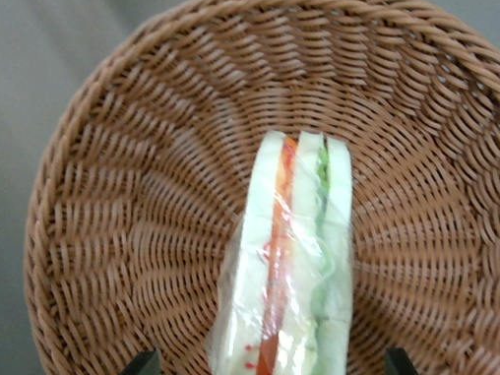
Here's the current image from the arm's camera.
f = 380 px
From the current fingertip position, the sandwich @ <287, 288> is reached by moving 0.008 m right, 0.025 m up and 0.009 m back.
